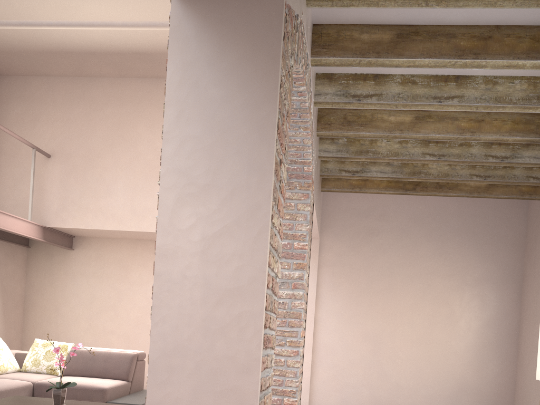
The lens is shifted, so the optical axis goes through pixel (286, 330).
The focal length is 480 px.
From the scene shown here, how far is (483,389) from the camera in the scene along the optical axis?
5.93 metres

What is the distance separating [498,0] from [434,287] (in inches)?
157

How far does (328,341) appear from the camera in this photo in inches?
240

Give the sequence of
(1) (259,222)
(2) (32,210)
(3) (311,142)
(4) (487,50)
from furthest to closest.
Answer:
(2) (32,210) → (3) (311,142) → (4) (487,50) → (1) (259,222)

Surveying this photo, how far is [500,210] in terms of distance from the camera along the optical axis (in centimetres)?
590

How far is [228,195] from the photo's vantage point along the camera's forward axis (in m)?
1.61

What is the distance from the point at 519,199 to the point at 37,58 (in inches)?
240

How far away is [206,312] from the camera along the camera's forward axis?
1.62 meters

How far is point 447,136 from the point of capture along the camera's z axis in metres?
3.78

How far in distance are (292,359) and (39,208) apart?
4697 mm

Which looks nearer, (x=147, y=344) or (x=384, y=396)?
(x=384, y=396)

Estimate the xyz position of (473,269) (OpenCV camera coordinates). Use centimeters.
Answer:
(232, -75, 593)

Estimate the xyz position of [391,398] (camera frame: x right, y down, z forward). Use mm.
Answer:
(1330, 868, 6037)

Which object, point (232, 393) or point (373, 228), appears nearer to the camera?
point (232, 393)

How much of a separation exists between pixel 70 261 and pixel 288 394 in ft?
16.0

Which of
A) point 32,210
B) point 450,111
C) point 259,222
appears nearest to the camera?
point 259,222

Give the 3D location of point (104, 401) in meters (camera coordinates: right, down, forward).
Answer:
(-1.84, 0.72, 4.83)

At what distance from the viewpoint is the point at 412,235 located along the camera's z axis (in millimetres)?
5997

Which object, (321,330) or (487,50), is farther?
(321,330)

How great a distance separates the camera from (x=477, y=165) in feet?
15.7

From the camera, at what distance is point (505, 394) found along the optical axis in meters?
5.90

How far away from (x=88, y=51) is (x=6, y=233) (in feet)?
8.86

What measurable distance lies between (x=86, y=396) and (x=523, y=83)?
460 cm
